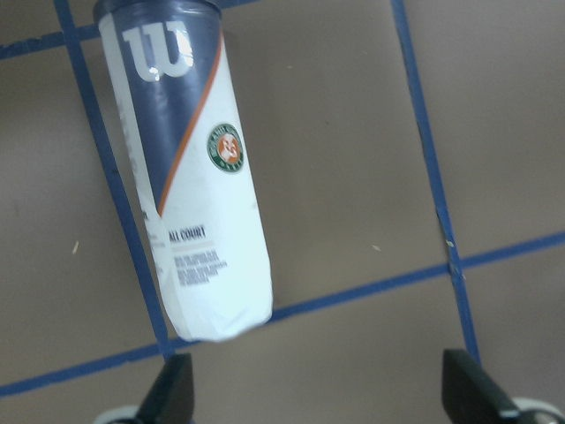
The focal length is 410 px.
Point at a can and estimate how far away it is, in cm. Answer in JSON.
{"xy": [190, 194], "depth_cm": 23.5}
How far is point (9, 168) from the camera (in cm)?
29.5
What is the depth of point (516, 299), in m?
0.338
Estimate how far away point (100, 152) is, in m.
0.299
